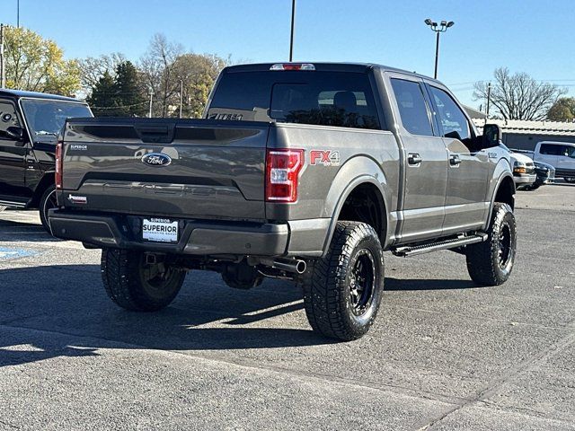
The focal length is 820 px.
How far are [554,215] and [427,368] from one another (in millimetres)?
13545

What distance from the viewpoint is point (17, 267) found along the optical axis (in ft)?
29.0

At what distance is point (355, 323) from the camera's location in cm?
604

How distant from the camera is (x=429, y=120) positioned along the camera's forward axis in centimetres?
762

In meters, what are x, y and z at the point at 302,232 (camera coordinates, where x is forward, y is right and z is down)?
(5.50, 0.10, 0.11)

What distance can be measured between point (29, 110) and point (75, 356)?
7.49 metres

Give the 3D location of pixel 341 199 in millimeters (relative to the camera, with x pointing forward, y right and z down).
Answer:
(5930, 391, -113)

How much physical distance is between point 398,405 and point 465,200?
3865 mm

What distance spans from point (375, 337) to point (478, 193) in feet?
8.82

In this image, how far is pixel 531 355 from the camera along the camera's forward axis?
5.92m

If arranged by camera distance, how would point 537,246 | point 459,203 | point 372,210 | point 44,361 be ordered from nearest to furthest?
point 44,361 < point 372,210 < point 459,203 < point 537,246

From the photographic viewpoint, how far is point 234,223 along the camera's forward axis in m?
5.50

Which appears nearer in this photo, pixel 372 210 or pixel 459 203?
pixel 372 210

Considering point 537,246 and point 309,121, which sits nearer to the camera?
point 309,121

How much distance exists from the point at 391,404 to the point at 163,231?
205 centimetres

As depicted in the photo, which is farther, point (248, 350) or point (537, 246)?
point (537, 246)

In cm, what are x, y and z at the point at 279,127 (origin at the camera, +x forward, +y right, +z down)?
(536, -5, -57)

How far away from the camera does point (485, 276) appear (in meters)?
8.67

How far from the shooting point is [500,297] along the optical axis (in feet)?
26.8

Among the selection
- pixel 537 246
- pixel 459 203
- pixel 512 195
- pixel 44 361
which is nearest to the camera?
pixel 44 361

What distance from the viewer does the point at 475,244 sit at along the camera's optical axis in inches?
344

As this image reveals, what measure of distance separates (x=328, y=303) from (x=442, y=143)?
99.7 inches

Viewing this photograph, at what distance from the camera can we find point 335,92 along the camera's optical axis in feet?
23.4
